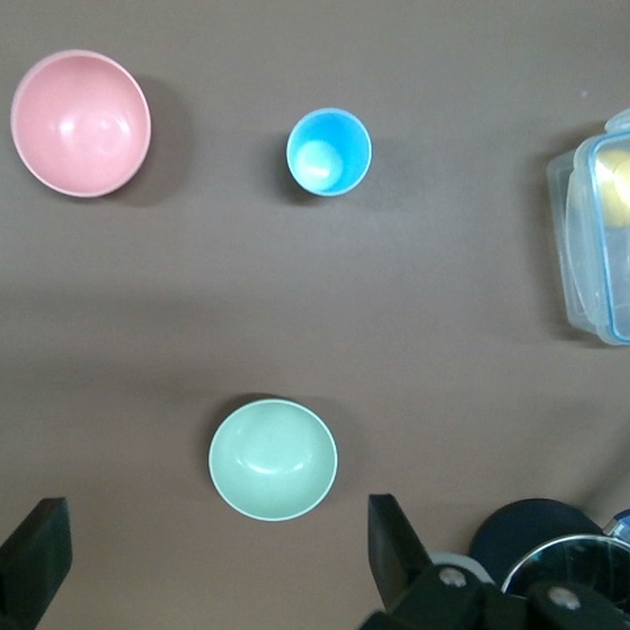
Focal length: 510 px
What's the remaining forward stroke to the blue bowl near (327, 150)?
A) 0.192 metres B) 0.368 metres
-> B)
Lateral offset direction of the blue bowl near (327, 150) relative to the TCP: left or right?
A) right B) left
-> A)
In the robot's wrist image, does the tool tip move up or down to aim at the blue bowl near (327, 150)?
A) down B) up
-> B)
